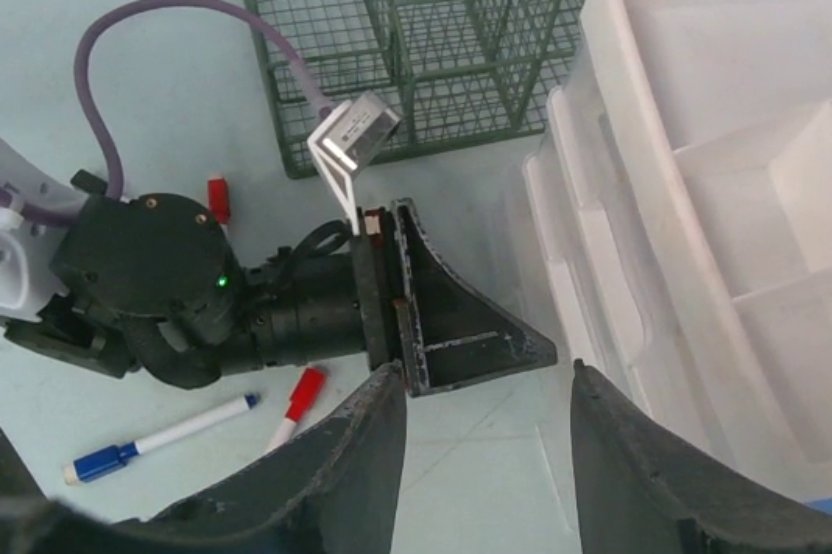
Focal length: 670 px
Input: Sweeping a sheet leftward across the whole view, which ends up covered last: the red-capped marker seen at column 307, row 389 or the blue-capped marker seen at column 111, row 456? Format: JSON
Output: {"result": "the blue-capped marker"}
Input: If each half of the frame held a separate inventory, which half's inventory, right or left, would be missing the blue-capped marker seen at column 111, row 456? Format: JSON
Output: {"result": "right"}
